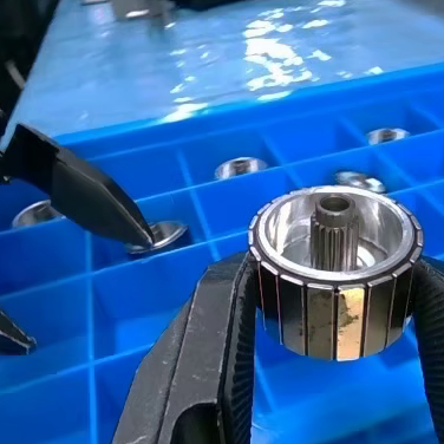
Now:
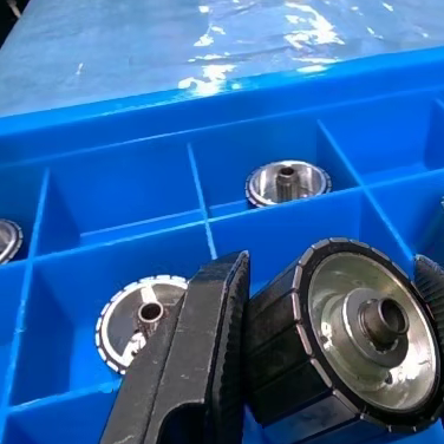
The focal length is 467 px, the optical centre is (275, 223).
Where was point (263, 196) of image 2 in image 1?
[225, 177]
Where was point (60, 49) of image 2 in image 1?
[67, 98]
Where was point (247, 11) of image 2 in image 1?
[213, 64]
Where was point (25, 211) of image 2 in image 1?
hidden
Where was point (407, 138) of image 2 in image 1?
[321, 141]
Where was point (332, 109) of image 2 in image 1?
[268, 123]
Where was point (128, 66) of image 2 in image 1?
[123, 109]
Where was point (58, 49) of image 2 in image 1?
[65, 98]
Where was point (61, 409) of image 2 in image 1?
[118, 274]
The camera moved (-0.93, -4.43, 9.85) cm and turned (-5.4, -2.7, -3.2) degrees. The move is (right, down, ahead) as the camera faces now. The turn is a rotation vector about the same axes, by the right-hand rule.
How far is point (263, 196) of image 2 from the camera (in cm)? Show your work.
In image 1: (225, 177)
Lens distortion: small
Corrected for the turn = (225, 177) rotated by (5.4, 2.7, 3.2) degrees = (251, 130)
Parallax in y = 130 − 196 = -66 px
Pixels from centre = 130 − 223 = -93 px
Depth = (focal length × move down − pixels from centre × move ahead) / parallax = (467 × (-4.43) − (-93) × 9.85) / (-66) = (-2068.81 − (-916.05)) / (-66) = -1152.76 / (-66) = 17.5 cm
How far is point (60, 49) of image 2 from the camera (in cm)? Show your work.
In image 1: (67, 98)
Lens distortion: small
Corrected for the turn = (67, 98) rotated by (5.4, 2.7, 3.2) degrees = (95, 41)
Parallax in x = 95 − 60 = 35 px
Pixels from centre = 95 − 275 = -180 px
Depth = (focal length × move right − pixels from centre × move ahead) / parallax = (467 × (-0.93) − (-180) × 9.85) / 35 = (-434.31 − (-1773)) / 35 = 1338.69 / 35 = 38.2 cm
